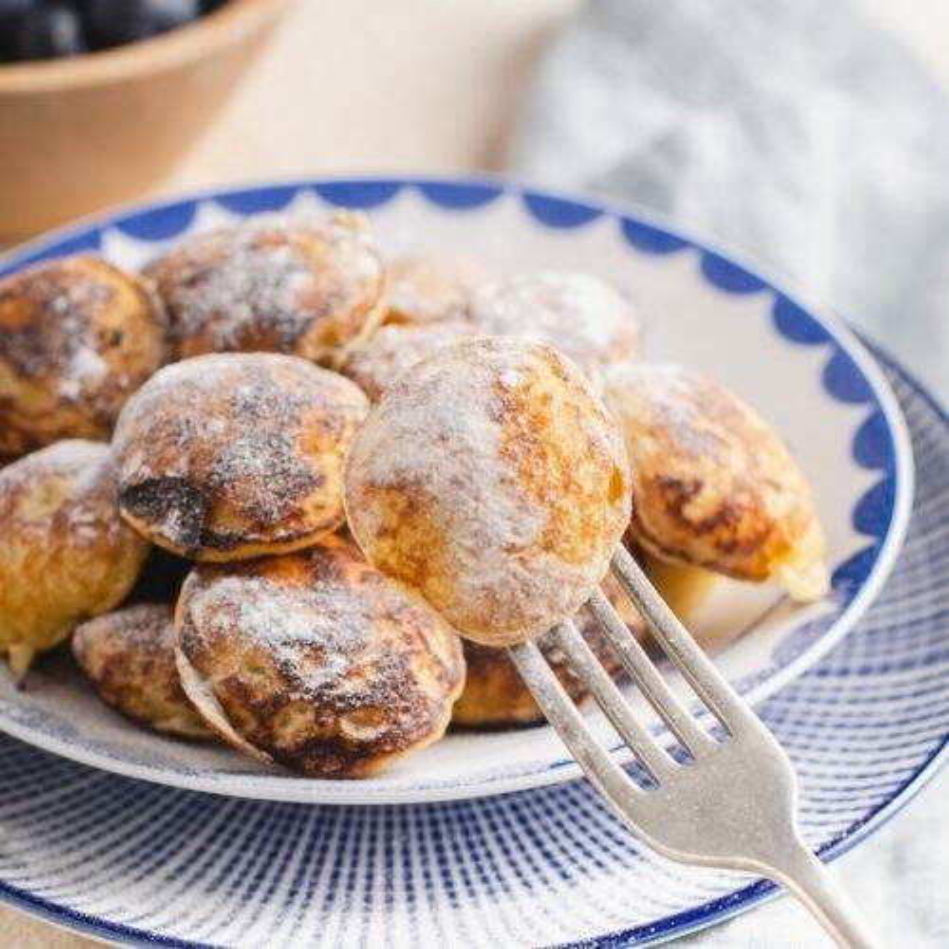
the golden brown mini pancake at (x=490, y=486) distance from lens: 13.9 inches
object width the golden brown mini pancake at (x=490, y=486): 1.7 inches
